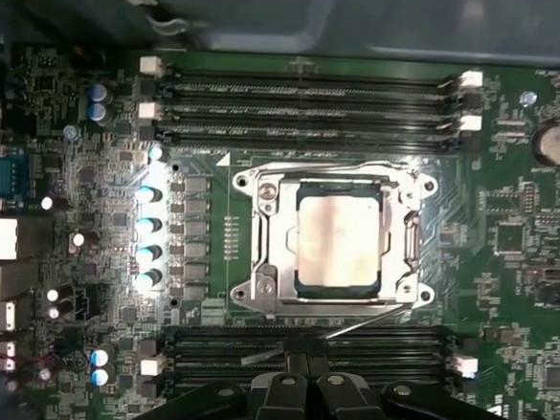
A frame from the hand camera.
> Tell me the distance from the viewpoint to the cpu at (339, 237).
~18.4 cm
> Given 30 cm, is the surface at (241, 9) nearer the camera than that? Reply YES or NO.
YES
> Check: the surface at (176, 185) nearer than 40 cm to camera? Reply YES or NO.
YES
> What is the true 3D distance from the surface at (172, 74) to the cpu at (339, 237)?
~11.1 cm
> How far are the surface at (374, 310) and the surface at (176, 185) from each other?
~11.7 cm
